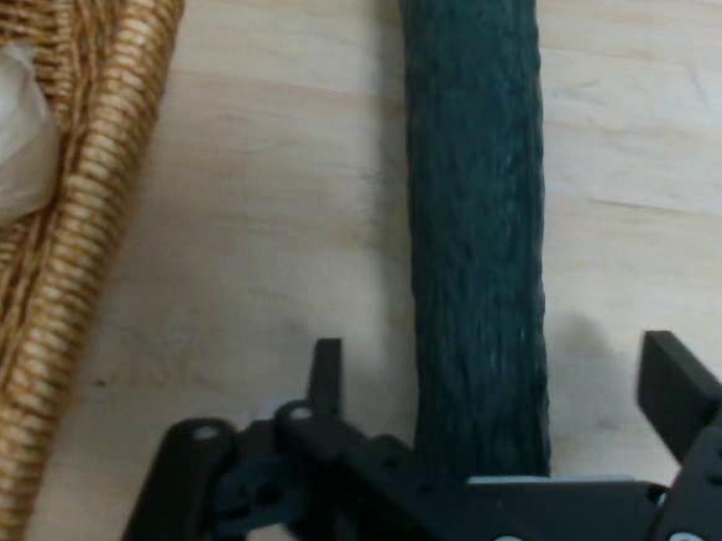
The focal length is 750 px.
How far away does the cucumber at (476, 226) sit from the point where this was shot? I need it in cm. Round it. 20 cm
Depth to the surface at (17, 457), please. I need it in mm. 137 mm
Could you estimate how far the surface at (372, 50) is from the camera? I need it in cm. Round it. 24 cm
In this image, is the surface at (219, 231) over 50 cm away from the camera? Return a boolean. False
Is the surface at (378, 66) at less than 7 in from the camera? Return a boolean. False
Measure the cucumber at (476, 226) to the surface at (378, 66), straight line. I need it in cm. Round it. 7 cm
